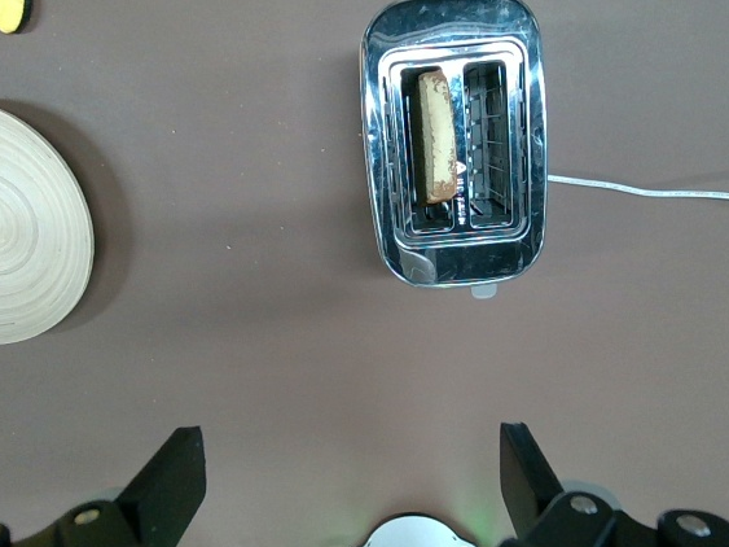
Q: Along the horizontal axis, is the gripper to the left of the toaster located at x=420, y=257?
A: yes
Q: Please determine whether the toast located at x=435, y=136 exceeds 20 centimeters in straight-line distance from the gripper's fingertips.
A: yes
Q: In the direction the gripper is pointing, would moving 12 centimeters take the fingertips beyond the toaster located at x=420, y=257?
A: no
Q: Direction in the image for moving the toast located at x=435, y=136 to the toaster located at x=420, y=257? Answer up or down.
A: down
